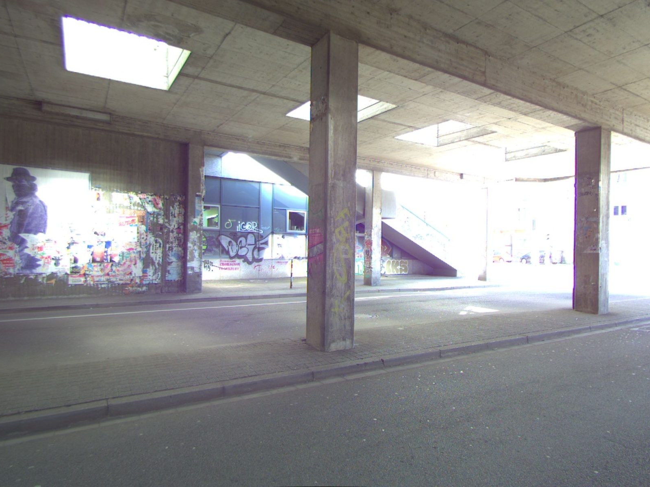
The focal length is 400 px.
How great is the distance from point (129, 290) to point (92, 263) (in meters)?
1.22

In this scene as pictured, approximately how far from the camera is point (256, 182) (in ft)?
56.6

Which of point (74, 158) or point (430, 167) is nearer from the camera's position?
point (74, 158)

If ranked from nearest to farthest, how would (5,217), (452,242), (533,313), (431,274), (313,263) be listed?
(313,263) < (533,313) < (5,217) < (431,274) < (452,242)

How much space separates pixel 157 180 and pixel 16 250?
3.89m

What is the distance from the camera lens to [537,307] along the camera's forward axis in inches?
360

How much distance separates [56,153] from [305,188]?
866 cm

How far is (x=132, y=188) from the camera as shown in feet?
38.2

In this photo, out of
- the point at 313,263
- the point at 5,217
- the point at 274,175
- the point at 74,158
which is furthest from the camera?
the point at 274,175

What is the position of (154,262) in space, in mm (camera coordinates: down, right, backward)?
(552, -5089, -11918)

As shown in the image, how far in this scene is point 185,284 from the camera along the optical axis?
12.2m

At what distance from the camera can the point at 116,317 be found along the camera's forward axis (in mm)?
8027

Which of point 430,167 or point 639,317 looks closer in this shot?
point 639,317

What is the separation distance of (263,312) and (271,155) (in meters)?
6.84

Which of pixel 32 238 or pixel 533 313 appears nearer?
pixel 533 313

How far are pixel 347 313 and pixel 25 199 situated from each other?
8741mm

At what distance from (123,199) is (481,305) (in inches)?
403

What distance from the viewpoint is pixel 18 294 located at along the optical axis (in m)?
10.3

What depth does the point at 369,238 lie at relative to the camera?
628 inches

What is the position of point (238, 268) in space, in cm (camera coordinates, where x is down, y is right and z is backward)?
(103, -367, -1689)

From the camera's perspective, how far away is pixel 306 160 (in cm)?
557

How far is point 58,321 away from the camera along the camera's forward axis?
754 centimetres

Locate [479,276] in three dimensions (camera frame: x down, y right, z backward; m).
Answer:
(1.58, 7.65, -19.72)
